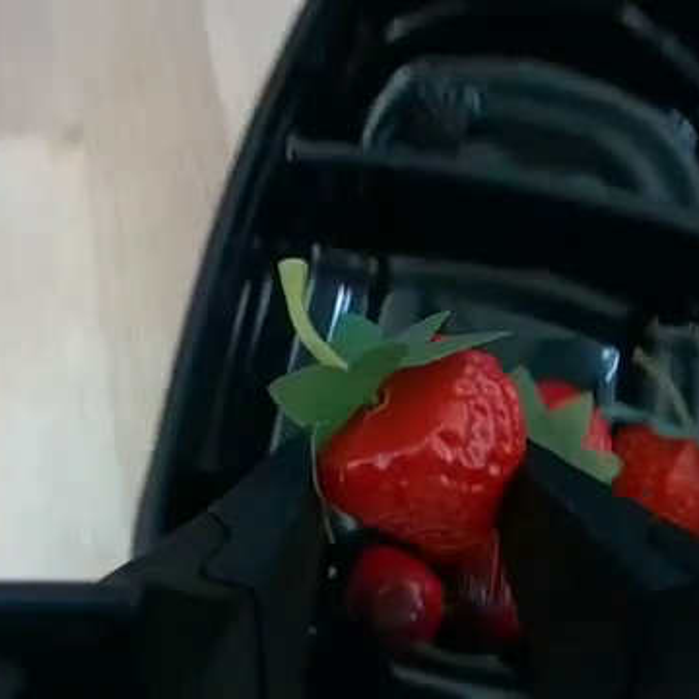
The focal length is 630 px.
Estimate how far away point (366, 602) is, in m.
0.135
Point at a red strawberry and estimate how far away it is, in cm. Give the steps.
Pixel: (395, 595)
Edge pixels: (353, 577), (440, 620)
Size in the image = sqrt((440 - 353)**2 + (620 - 577)**2) = 97 px
Physical size ~ 2.1 cm
Depth = focal length * physical size / size in the image = 630 * 2.1 / 97 = 13.6 cm
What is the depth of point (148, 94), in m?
0.213
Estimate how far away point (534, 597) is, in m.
0.079
